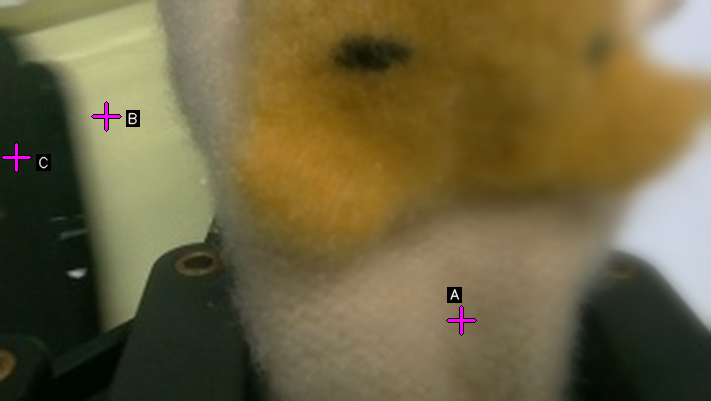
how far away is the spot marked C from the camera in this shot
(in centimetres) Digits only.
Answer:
21.4
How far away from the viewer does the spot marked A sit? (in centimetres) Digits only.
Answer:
6.2
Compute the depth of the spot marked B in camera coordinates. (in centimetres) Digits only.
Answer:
25.2
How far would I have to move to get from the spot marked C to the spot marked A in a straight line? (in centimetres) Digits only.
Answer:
21.3
